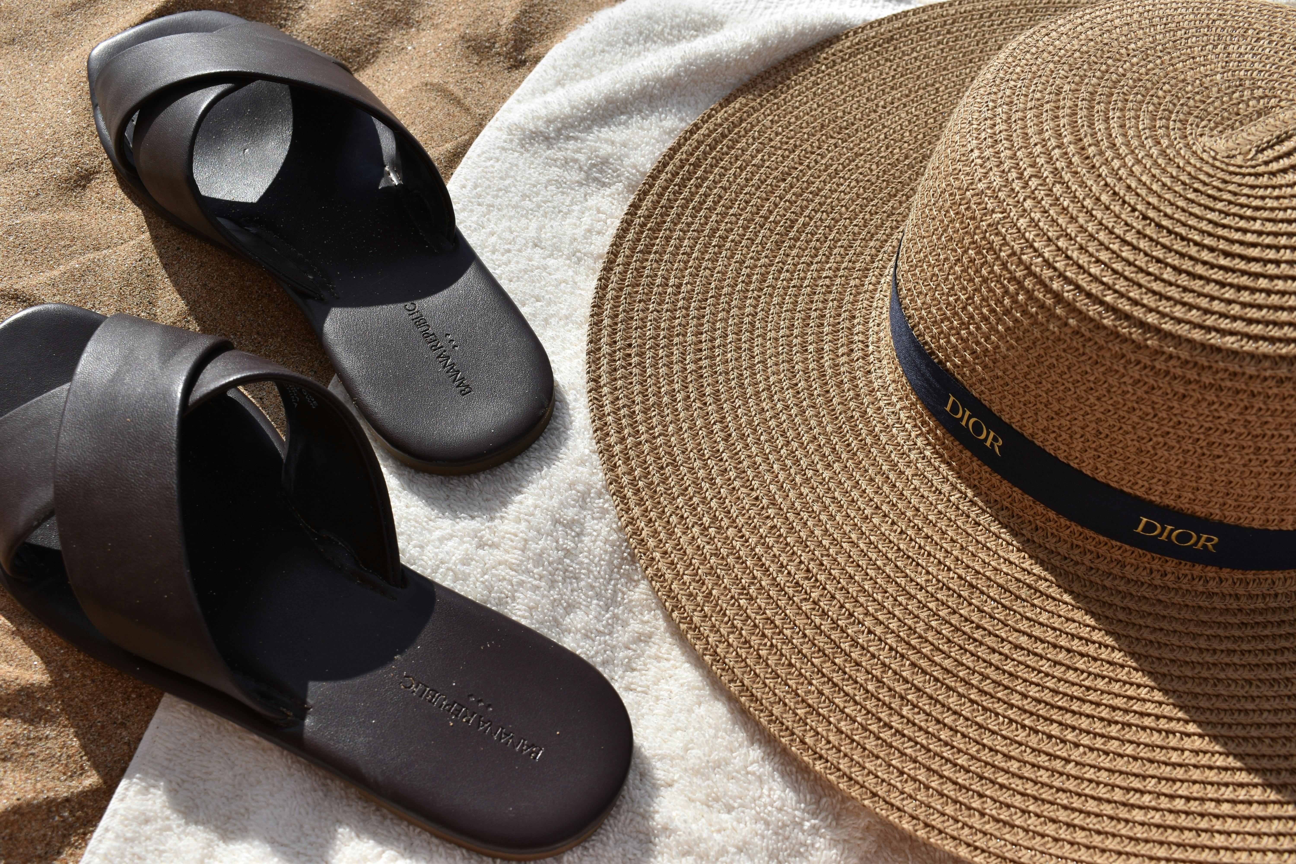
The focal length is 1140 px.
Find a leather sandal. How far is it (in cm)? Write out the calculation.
Location: (328, 226)
Endpoints: (137, 27), (530, 443)
Size in pixels = sqrt((530 - 137)^2 + (443 - 27)^2) = 572 px
Physical size ≈ 23.1 cm
Depth = focal length * physical size / size in pixels = 1140 * 23.1 / 572 = 46.0 cm
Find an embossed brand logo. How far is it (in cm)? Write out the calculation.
Location: (470, 718)
Endpoints: (401, 679), (540, 755)
Size in pixels = sqrt((540 - 401)^2 + (755 - 679)^2) = 158 px
Physical size ≈ 5.3 cm
Depth = focal length * physical size / size in pixels = 1140 * 5.3 / 158 = 38.2 cm
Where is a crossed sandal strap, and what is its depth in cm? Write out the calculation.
Location: (146, 490)
Endpoints: (77, 369), (294, 711)
Size in pixels = sqrt((294 - 77)^2 + (711 - 369)^2) = 405 px
Physical size ≈ 12.4 cm
Depth = focal length * physical size / size in pixels = 1140 * 12.4 / 405 = 34.9 cm
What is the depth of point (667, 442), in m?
0.411
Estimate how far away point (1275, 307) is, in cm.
30.9
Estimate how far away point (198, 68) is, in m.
0.427
